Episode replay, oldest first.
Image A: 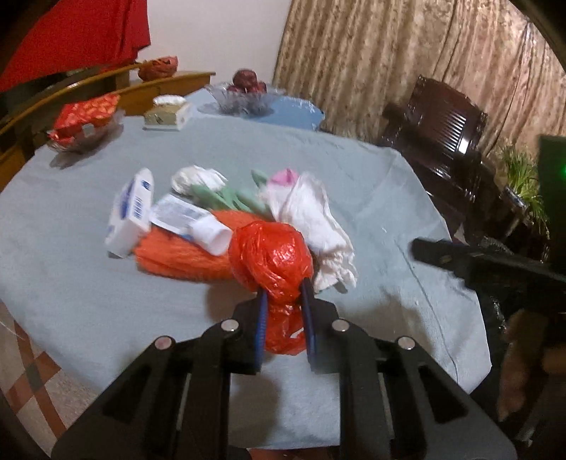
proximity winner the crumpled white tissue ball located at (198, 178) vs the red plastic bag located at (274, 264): the red plastic bag
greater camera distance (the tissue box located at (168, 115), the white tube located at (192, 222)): the tissue box
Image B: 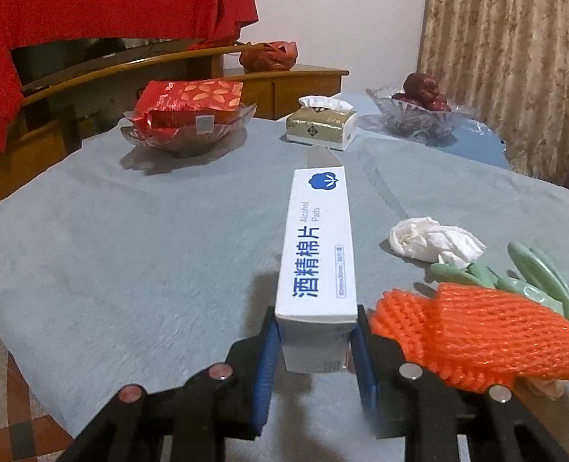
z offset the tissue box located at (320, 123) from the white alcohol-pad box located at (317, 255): 392 millimetres
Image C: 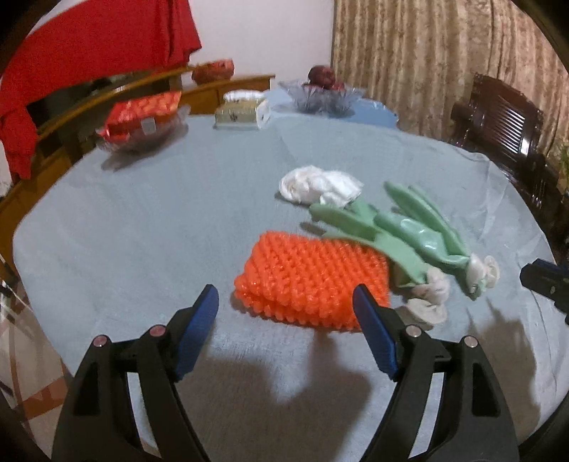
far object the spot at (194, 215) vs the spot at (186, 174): the spot at (186, 174)
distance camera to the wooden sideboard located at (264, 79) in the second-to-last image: 1168 millimetres
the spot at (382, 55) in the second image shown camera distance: 1920 millimetres
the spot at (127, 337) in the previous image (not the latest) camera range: 209 millimetres
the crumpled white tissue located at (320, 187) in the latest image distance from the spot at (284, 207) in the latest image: 51 millimetres
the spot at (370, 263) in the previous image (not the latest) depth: 277 millimetres
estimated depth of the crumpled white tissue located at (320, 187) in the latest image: 219 millimetres
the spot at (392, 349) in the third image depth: 67 millimetres
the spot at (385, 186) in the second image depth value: 408 millimetres
